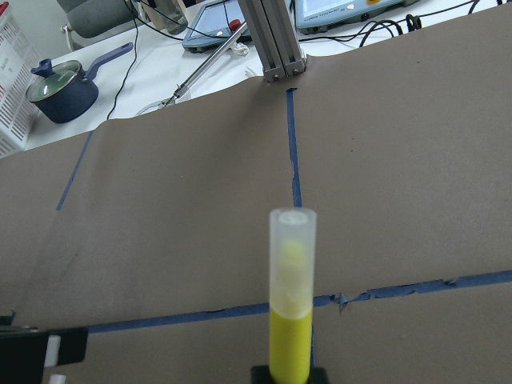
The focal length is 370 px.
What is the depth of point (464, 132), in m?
0.42
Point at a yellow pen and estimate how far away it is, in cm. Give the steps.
Position in the image: (292, 224)
Opposite edges: (270, 296), (312, 296)
Size in pixels = 312 - 270 = 42 px
True size ≈ 1.5 cm
Distance from the camera = focal length · true size / size in pixels = 370 · 1.5 / 42 = 13.2 cm
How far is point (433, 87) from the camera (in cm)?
47.5
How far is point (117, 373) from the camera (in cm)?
38.8
